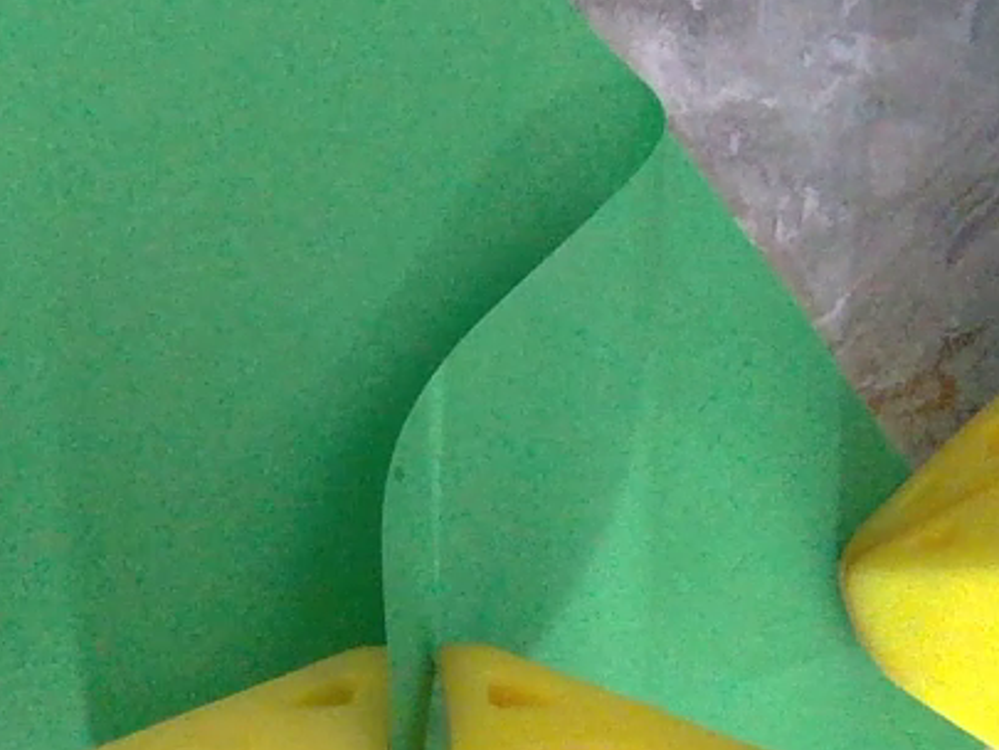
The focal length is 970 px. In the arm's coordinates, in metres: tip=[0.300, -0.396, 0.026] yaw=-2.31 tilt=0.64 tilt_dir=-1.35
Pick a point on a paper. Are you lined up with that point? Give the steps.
Paper: at (48, 188)
Where the gripper would land, going straight down: (397, 686)
Offset right in the picture ≈ -0.034 m
Offset up in the picture ≈ 0.048 m
Picture right, in the arm's axes = (cos(yaw), sin(yaw)) = (cos(-2.31), sin(-2.31)) = (-0.674, -0.739)
Picture up, in the arm's axes = (-sin(yaw), cos(yaw)) = (0.739, -0.674)
Move = offset right × picture right + offset up × picture up = -0.034 × (-0.674, -0.739) + 0.048 × (0.739, -0.674) = (0.058, -0.007) m
New position = tip + move = (0.300, -0.396) + (0.058, -0.007) = (0.358, -0.403) m
Length of the move = √(0.058² + (-0.007)²) = 0.058 m
Lined up (within 0.02 m)? 0.058 ≥ 0.02, so no
